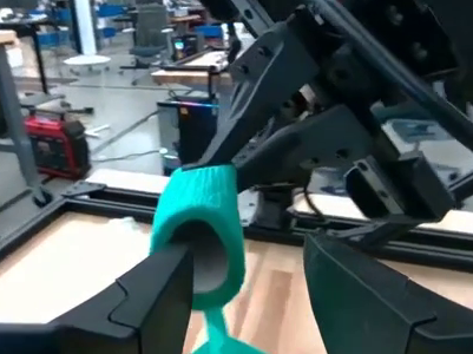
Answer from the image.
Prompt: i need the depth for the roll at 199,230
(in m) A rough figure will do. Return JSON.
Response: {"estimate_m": 0.12}

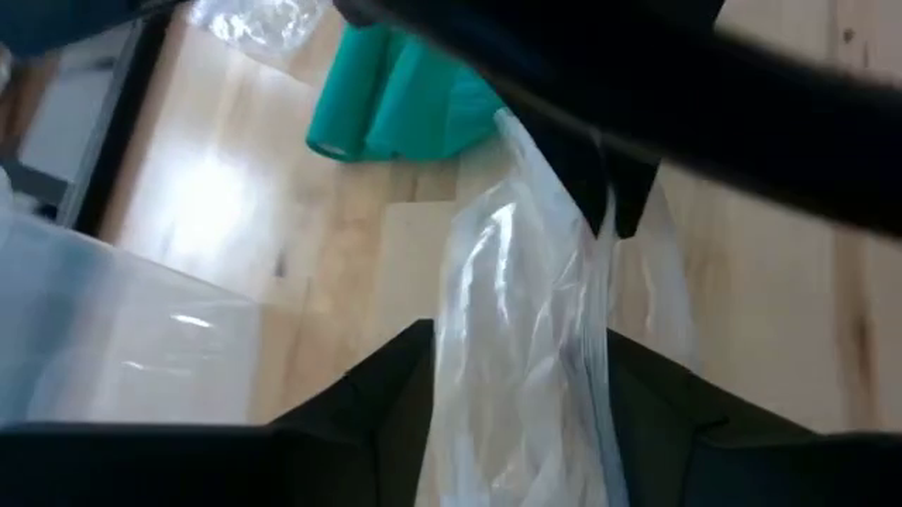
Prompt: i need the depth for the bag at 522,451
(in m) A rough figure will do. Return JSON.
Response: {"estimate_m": 0.19}

